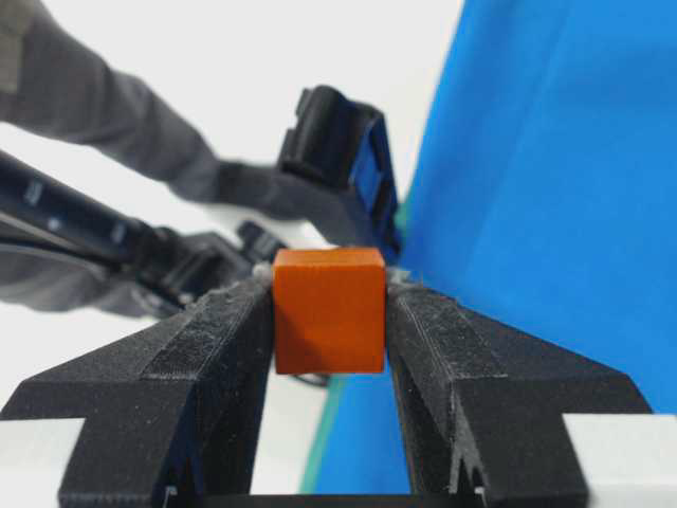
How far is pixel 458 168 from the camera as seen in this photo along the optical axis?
468 mm

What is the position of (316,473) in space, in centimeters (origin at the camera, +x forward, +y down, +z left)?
(44.8, 13.7, 1.1)

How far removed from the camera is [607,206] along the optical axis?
442mm

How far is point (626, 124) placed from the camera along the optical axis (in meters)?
0.449

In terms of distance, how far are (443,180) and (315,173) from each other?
10.13 inches

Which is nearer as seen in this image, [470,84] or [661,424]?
[661,424]

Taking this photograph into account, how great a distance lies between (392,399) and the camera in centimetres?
44.6

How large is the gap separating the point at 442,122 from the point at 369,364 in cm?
34.8

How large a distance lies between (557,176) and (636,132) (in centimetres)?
5.6

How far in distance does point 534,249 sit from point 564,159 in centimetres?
6.4

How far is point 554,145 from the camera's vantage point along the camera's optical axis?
17.99 inches

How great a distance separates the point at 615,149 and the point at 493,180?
0.261 ft

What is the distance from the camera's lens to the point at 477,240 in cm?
45.6

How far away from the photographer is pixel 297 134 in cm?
22.2

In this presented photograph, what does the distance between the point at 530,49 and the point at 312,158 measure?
30.9 centimetres

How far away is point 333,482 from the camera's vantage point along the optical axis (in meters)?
0.444

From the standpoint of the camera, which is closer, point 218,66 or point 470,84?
point 470,84

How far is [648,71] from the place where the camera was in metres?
0.451

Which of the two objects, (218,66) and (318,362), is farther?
(218,66)

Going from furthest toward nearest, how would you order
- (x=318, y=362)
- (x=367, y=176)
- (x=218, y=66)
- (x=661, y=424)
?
(x=218, y=66), (x=367, y=176), (x=318, y=362), (x=661, y=424)

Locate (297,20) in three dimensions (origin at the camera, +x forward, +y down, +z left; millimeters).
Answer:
(758, -268, 40)

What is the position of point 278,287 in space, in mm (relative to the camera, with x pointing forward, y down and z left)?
(153, 5, 12)

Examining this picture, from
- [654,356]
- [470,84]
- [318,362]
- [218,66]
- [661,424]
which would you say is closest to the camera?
[661,424]
